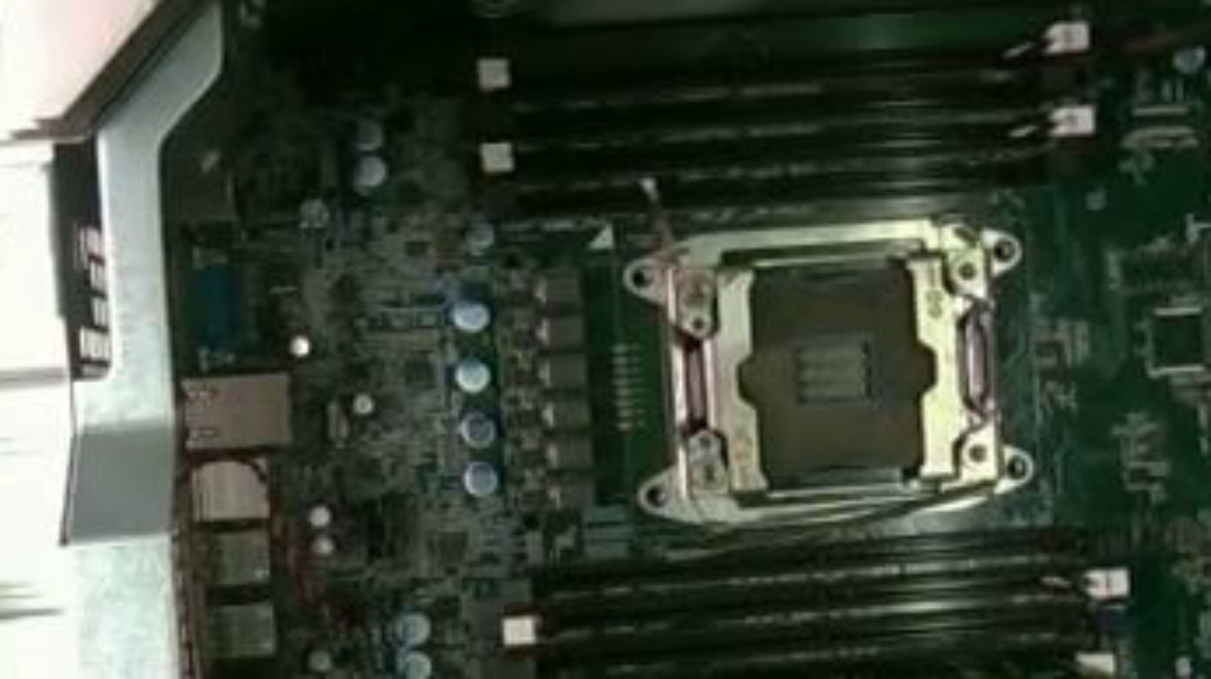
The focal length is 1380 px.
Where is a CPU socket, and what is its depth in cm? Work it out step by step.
Position in the image: (834, 383)
Edge pixels: (669, 383), (994, 363)
Size in pixels = √((994 - 669)² + (383 - 363)²) = 326 px
Real size ≈ 8.3 cm
Depth = focal length × real size / size in pixels = 1380 × 8.3 / 326 = 35.1 cm
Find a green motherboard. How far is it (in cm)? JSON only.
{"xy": [925, 631], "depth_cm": 35.1}
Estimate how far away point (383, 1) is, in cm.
31.6
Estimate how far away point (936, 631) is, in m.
0.350
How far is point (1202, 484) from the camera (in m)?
0.354
